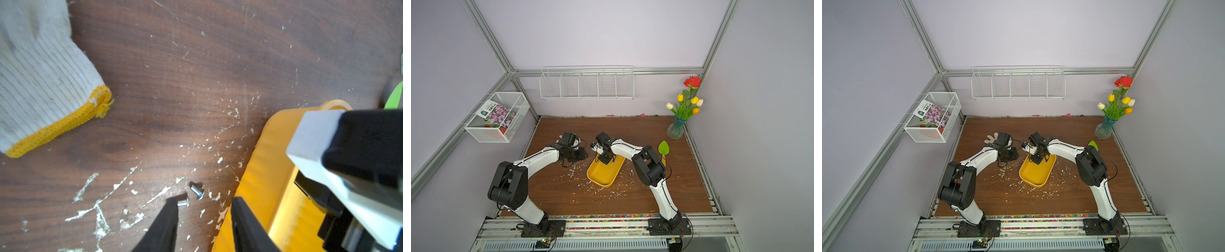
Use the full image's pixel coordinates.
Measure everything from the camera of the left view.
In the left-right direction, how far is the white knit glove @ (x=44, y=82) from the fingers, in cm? 10.6 cm left, more or less.
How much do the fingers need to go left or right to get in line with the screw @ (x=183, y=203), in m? My estimate is 0.021 m left.
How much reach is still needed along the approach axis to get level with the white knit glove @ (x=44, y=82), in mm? About 33 mm along the axis.
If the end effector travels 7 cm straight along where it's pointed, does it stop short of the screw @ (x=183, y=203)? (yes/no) no
